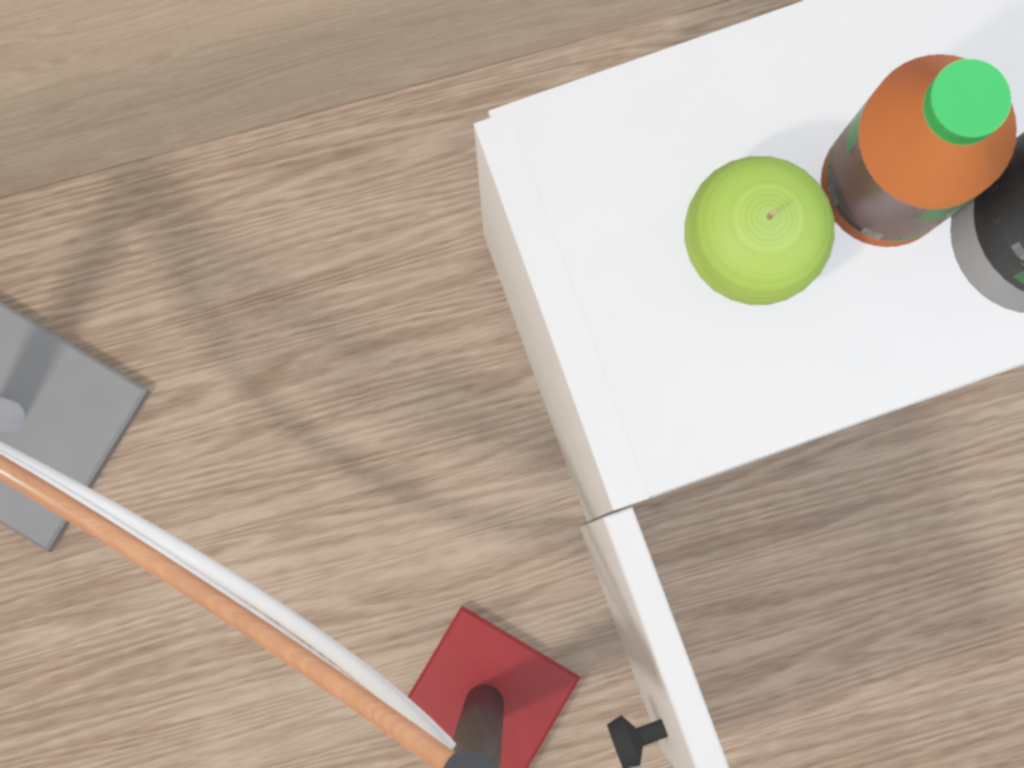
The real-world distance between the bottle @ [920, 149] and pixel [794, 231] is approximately 76 millimetres.
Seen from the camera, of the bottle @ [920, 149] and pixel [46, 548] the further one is pixel [46, 548].
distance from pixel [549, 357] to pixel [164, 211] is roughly 333 millimetres
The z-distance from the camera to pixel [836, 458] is 1043 millimetres.
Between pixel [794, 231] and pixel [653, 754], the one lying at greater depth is pixel [653, 754].
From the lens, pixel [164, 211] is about 1058 millimetres away.
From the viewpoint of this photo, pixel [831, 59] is 789 millimetres away.
